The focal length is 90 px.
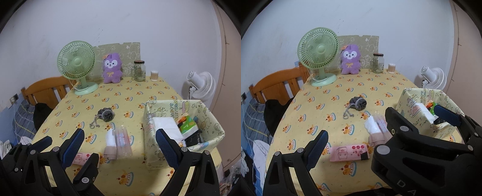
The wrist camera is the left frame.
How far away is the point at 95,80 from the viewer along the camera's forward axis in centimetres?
70.6

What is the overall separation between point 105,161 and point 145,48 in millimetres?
720

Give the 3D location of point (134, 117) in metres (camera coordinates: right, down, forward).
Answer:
(0.052, 0.050, 0.334)

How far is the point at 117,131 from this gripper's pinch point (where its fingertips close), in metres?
0.14

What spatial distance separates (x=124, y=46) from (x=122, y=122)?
55.7 centimetres

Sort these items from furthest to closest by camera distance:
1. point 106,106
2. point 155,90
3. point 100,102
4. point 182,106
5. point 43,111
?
point 43,111 > point 155,90 > point 100,102 > point 106,106 > point 182,106

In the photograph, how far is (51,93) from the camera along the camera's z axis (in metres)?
0.77

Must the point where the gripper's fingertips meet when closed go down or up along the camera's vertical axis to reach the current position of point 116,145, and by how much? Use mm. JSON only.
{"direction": "down", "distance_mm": 72}

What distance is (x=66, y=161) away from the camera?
2.37 inches

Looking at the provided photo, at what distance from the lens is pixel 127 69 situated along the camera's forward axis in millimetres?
689

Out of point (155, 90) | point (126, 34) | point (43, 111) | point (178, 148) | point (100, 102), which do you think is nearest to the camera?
point (178, 148)

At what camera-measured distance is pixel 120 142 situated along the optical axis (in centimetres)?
23.2

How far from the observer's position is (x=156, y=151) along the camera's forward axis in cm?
12.2

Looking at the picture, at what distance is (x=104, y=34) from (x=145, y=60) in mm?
367

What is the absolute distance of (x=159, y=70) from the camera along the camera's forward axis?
0.68 metres

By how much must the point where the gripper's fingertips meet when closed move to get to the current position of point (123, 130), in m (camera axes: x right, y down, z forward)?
(0.009, 0.042, 0.137)

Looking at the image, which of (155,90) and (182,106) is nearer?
(182,106)

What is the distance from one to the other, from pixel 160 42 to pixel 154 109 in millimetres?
619

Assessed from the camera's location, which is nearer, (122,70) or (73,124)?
(73,124)

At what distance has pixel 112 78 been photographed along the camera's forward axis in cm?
61.2

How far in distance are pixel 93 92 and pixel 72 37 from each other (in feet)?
1.64

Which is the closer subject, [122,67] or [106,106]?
[106,106]

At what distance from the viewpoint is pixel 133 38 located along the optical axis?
555 millimetres

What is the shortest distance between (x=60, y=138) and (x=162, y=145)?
32.8 cm

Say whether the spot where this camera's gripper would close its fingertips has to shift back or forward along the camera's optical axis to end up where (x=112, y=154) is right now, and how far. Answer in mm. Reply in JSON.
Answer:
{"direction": "forward", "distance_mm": 74}

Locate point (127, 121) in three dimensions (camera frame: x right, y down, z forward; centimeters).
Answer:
(2.8, 6.3, 32.0)

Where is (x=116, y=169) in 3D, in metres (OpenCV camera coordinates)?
(-0.009, 0.159, 0.183)
